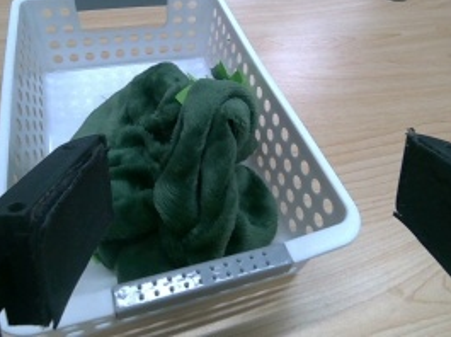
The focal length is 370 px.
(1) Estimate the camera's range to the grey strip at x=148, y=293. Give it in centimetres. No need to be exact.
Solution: 15 centimetres
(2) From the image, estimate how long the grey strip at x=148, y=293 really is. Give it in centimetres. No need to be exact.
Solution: 8 centimetres
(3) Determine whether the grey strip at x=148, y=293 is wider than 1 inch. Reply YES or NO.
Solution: NO
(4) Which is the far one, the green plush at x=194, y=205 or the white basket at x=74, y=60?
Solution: The white basket
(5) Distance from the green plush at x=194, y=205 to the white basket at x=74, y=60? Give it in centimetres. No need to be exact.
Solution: 22 centimetres
